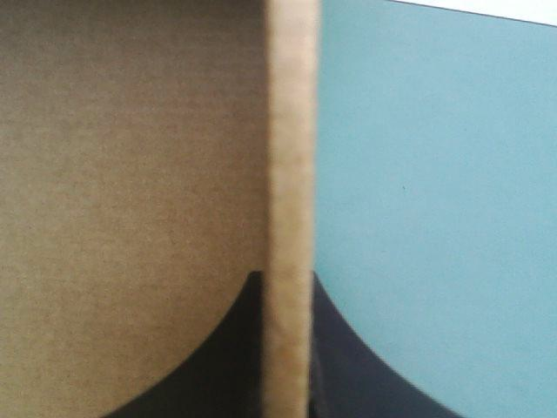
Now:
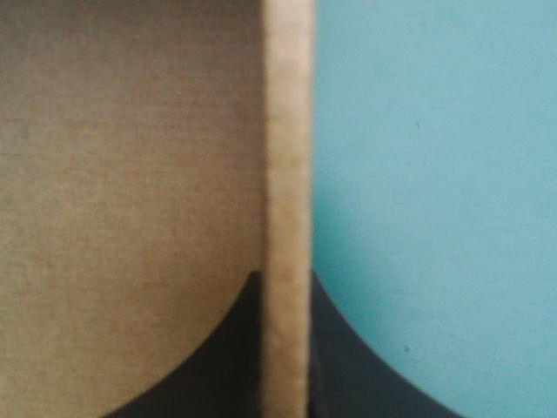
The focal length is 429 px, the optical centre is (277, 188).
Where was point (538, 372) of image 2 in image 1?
[494, 404]
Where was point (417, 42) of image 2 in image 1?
[406, 120]
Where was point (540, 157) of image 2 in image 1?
[501, 221]
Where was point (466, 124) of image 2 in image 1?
[443, 189]
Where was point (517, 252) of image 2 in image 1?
[480, 298]
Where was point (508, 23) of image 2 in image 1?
[479, 113]
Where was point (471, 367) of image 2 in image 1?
[438, 395]
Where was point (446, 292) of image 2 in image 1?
[420, 328]
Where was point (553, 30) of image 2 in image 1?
[514, 122]
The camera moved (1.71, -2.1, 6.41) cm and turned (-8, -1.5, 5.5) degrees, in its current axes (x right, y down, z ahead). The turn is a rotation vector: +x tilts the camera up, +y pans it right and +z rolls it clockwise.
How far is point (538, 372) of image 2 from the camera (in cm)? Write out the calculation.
Match in image 1: (494, 404)
Lens distortion: small
With the camera's turn undone = (494, 404) rotated by (8, 1.5, -5.5) degrees = (512, 315)
Shift in y = 315 − 372 = -57 px
Pixels from centre = 315 − 188 = 127 px
Depth = (focal length × move down − pixels from centre × move ahead) / shift = (429 × (-2.1) − 127 × 6.41) / (-57) = (-900.9 − 814.07) / (-57) = -1714.97 / (-57) = 30.1 cm
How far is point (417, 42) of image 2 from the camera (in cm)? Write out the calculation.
Match in image 1: (406, 120)
Lens distortion: small
With the camera's turn undone = (406, 120) rotated by (8, 1.5, -5.5) degrees = (413, 43)
Shift in x = 413 − 417 = -4 px, too small to triangulate
Depth by eye ≈ 35.1 cm
